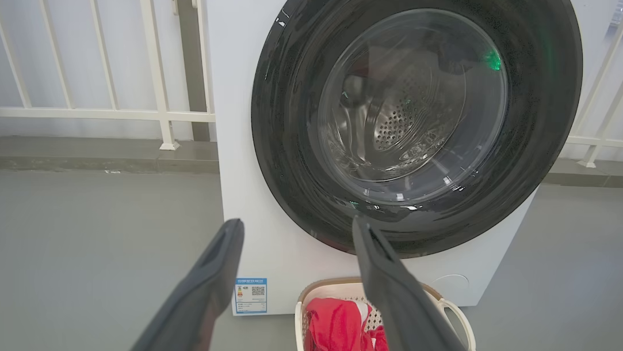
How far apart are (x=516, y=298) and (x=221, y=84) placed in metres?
0.834

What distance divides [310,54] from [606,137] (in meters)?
1.604

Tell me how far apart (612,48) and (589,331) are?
111.5 cm

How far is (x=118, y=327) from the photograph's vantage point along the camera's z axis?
541mm

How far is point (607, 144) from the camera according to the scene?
4.118 ft

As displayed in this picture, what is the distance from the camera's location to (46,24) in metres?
0.842

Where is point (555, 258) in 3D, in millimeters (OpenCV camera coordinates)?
(735, 250, 849)

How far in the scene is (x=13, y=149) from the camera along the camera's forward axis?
38.81 inches

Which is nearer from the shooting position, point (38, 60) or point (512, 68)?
point (512, 68)

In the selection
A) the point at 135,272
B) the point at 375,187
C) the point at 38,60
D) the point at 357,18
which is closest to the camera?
the point at 357,18

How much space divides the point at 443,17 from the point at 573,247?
3.172ft

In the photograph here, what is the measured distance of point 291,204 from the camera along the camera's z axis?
0.424m

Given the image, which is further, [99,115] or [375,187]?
[99,115]

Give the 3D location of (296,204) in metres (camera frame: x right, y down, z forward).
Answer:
(-0.023, 0.043, 0.425)

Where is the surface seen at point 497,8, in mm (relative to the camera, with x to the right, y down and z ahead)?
(223, -200, 336)

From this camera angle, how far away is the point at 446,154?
495mm

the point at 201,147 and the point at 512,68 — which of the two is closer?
the point at 512,68

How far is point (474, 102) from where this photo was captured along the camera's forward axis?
44.3 cm

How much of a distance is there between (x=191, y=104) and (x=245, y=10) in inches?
31.13

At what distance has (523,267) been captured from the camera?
2.669 feet

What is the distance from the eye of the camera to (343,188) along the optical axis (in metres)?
0.457

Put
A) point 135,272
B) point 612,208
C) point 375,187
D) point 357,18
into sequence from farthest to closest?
point 612,208 → point 135,272 → point 375,187 → point 357,18

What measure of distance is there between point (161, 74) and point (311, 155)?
82.1 cm
